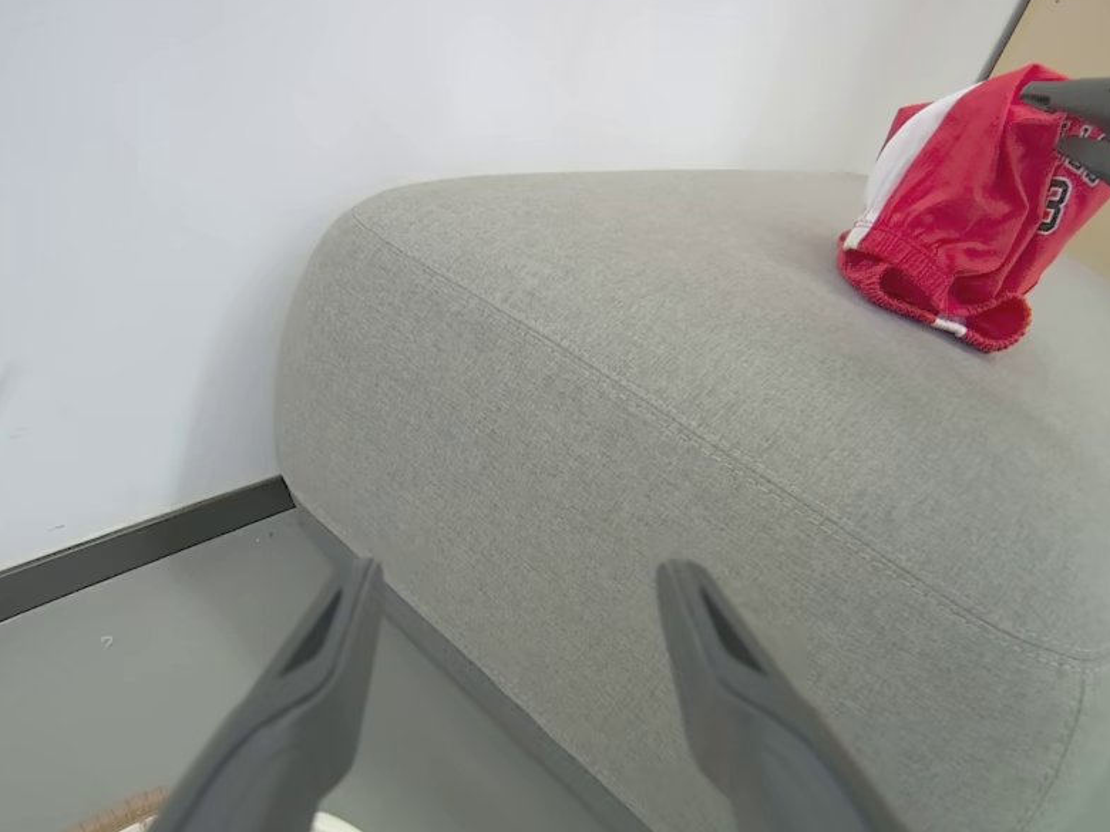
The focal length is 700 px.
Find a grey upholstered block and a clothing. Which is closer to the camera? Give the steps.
Grey upholstered block: pixel (599, 383), depth ≈ 34.7 cm
Clothing: pixel (979, 201), depth ≈ 40.5 cm
Compare the depths: 34.7 < 40.5
Closer: grey upholstered block
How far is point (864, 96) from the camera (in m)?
1.05
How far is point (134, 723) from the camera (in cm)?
46.5
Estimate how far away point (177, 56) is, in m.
0.38
